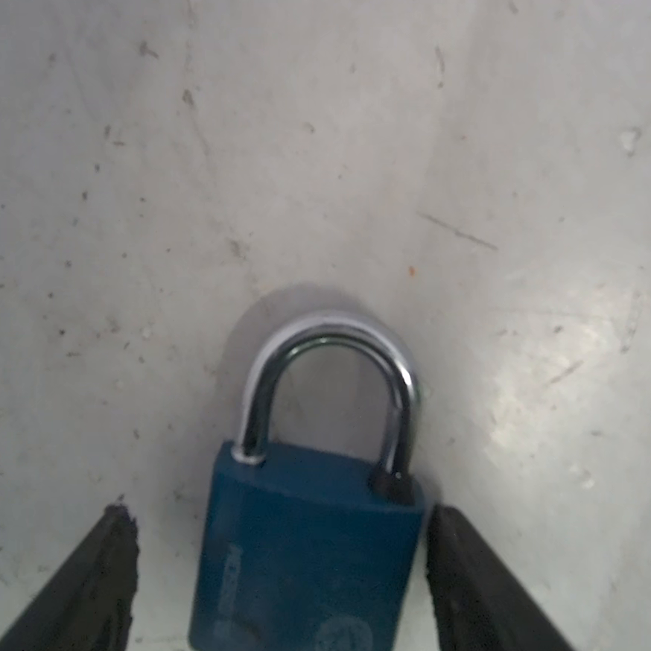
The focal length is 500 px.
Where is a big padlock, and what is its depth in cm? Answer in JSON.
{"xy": [313, 518], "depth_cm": 8.8}
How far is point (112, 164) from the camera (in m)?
0.093
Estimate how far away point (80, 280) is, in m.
0.097
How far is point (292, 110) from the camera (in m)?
0.089
